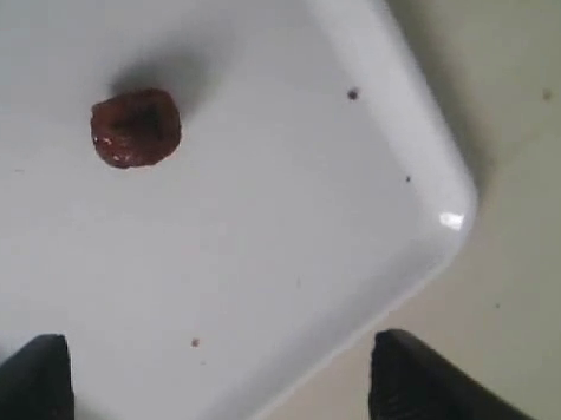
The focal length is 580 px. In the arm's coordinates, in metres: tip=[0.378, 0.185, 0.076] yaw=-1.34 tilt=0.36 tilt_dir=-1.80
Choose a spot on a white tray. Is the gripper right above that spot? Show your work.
White tray: at (306, 205)
Going straight down, the gripper lands at: (133, 185)
Gap right in the image ≈ 0.067 m
Gap up in the image ≈ -0.018 m
Image right, in the arm's axes = (cos(yaw), sin(yaw)) = (cos(-1.34), sin(-1.34)) = (0.229, -0.973)
Image up, in the arm's axes = (-sin(yaw), cos(yaw)) = (0.973, 0.229)
Move = gap right * image right + gap up * image up = 0.067 * (0.229, -0.973) + (-0.018) * (0.973, 0.229) = (-0.002, -0.069) m
New position = tip + move = (0.378, 0.185) + (-0.002, -0.069) = (0.376, 0.116) m
Length of the move = sqrt((-0.002)^2 + (-0.069)^2) = 0.069 m
Lined up (within 0.02 m)? 0.069 >= 0.02, so no
